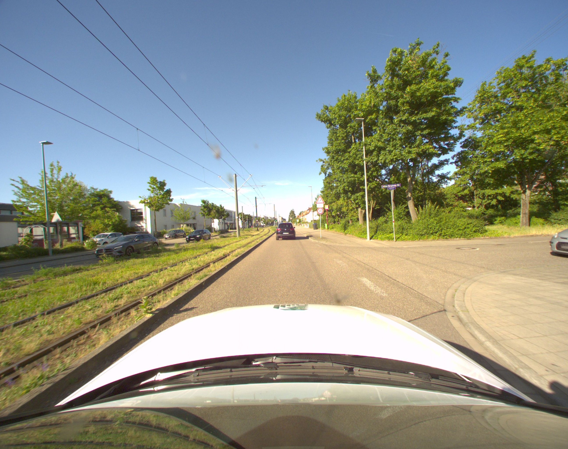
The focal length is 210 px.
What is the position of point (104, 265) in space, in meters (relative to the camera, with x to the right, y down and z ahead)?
(-8.45, 1.91, 9.81)

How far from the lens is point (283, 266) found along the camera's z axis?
758 centimetres

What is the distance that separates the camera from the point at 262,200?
44.5 metres

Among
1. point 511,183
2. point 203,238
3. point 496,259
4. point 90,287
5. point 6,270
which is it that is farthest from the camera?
point 203,238

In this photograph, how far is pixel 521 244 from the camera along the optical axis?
35.4 feet

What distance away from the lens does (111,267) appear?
8891mm

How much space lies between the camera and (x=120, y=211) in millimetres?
41104

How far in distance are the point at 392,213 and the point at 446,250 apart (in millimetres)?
7228

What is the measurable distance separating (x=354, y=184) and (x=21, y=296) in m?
18.2

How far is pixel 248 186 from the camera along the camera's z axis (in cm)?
2408

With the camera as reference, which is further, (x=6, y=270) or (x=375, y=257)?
(x=6, y=270)

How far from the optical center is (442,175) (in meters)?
18.5

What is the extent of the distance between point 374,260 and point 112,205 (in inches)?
1855

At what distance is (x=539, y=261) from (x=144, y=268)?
13.5 meters

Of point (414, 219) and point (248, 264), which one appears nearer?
point (248, 264)

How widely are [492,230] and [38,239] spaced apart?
4322cm

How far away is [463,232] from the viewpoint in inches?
545

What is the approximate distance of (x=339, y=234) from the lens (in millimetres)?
21038

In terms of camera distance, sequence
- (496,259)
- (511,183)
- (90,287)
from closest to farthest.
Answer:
(90,287) < (496,259) < (511,183)

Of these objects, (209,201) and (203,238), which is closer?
(203,238)

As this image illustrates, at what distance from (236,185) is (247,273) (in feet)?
61.5

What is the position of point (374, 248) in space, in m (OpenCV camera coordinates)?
(4.81, 1.39, 11.76)

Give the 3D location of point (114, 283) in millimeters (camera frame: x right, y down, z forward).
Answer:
(-4800, 1656, 5889)
